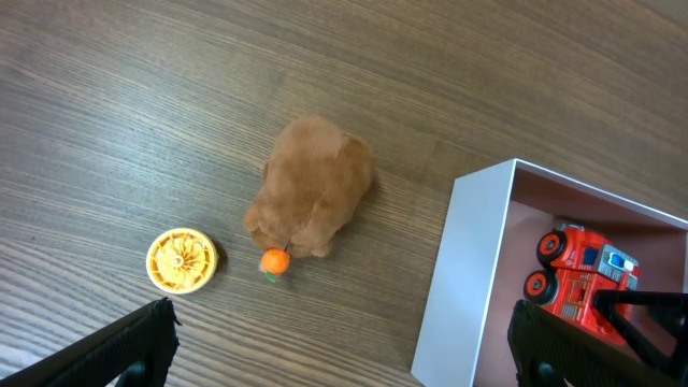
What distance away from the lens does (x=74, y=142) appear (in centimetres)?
28.8

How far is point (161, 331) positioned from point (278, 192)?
0.525 feet

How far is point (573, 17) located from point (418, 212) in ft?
1.040

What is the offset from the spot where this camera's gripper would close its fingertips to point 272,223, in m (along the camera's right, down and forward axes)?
(-0.051, -0.013, 0.154)

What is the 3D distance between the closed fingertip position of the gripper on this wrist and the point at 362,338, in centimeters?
23.8

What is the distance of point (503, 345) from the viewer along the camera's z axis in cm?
33.8

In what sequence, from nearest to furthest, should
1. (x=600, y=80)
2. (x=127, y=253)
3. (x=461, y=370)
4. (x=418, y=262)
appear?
(x=461, y=370) < (x=127, y=253) < (x=418, y=262) < (x=600, y=80)

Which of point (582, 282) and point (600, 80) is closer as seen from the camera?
point (582, 282)

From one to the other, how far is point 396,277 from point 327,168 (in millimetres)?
144

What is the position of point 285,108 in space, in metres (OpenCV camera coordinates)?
(-0.056, -0.081, 0.329)

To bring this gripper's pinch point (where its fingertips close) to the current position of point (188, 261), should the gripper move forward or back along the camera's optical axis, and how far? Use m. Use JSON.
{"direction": "forward", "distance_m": 0.170}

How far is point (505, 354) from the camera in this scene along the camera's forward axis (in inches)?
13.25

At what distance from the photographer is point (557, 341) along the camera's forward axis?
0.074 meters

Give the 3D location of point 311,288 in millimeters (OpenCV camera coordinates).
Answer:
(-30, 83, 309)

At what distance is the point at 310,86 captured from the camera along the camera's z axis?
0.337 metres

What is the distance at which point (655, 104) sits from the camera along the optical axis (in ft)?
1.382

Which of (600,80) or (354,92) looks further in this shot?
(600,80)

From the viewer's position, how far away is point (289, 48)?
1.110 ft

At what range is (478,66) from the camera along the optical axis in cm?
37.8

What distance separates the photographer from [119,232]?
0.285 metres

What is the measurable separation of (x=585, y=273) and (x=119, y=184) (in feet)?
1.332

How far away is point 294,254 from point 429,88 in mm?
221

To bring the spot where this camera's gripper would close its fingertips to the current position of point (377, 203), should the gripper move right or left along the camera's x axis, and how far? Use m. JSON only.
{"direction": "right", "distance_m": 0.032}

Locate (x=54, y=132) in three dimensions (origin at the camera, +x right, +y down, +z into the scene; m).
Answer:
(-0.241, -0.051, 0.286)

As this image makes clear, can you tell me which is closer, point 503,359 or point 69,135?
point 69,135

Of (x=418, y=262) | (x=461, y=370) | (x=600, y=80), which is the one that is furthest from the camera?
(x=600, y=80)

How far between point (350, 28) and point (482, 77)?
15.1 centimetres
